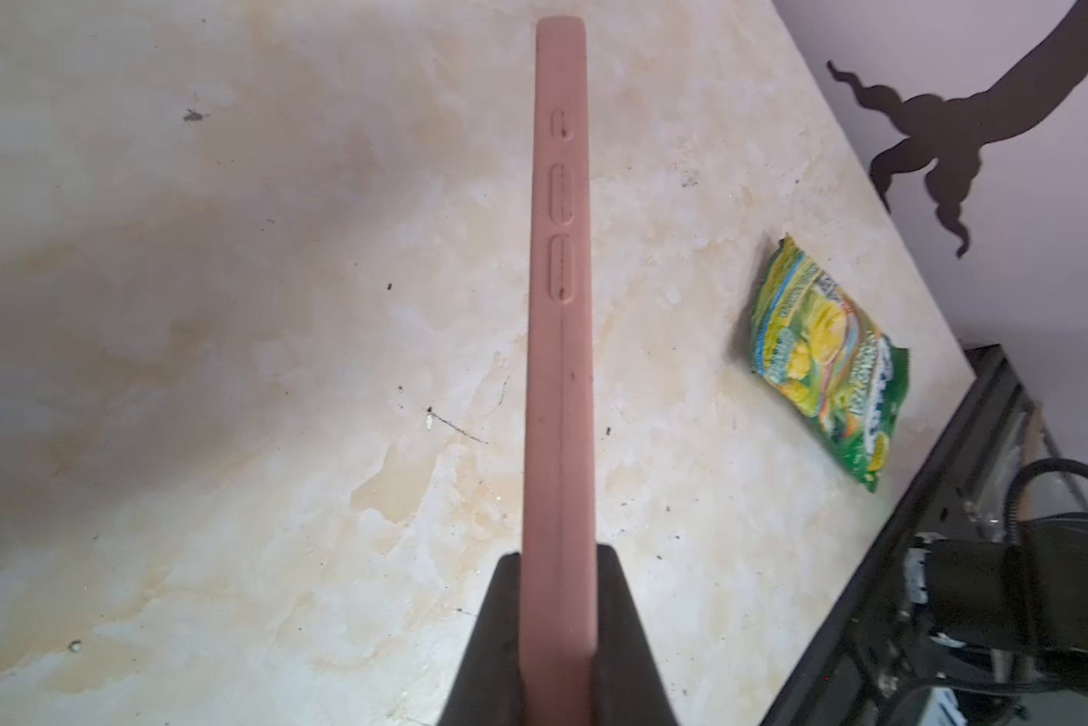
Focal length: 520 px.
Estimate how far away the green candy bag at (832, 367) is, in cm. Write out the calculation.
Actual size ≈ 15.1 cm
Edge pixels: (757, 294), (894, 426)
Apparent size = √((894 - 757)² + (426 - 294)²) = 190 px
Depth = focal length × actual size / apparent size = 520 × 15.1 / 190 = 41.3 cm
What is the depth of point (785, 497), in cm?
35.7
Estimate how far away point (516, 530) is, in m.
0.263
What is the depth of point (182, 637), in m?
0.193
